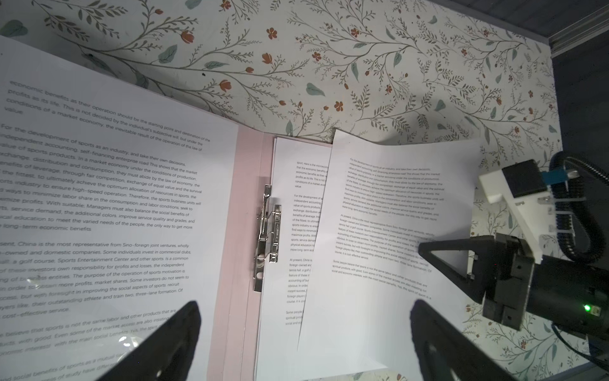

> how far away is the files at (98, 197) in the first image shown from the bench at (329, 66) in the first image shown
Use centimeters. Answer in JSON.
{"estimate_cm": 33.5}
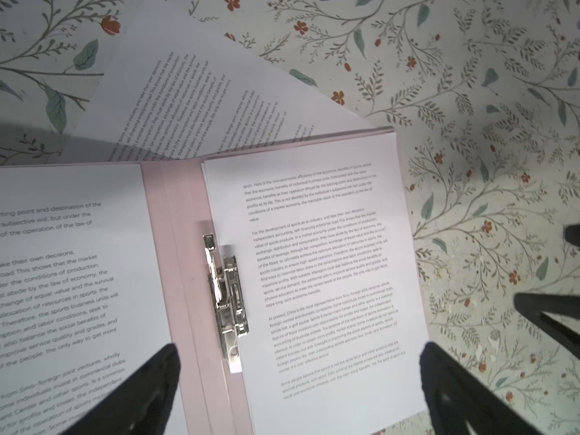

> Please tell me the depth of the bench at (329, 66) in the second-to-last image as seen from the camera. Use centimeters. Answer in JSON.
{"estimate_cm": 34.5}
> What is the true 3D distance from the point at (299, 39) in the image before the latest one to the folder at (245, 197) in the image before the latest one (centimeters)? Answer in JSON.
{"estimate_cm": 24.5}
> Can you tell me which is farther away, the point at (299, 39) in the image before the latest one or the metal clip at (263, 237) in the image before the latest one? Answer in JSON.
{"estimate": "point at (299, 39) in the image before the latest one"}
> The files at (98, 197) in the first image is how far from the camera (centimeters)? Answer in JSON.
{"estimate_cm": 19.7}
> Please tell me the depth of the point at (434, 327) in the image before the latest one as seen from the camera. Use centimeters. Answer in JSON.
{"estimate_cm": 7.8}
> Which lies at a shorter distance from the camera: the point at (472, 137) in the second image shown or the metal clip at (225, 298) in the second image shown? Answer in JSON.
{"estimate": "metal clip at (225, 298) in the second image shown"}
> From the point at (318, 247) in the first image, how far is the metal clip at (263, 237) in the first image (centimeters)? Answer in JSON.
{"estimate_cm": 8.0}
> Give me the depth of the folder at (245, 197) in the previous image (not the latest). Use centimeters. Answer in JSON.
{"estimate_cm": 28.7}
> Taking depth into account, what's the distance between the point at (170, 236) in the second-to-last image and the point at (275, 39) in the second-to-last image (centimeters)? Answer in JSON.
{"estimate_cm": 29.3}
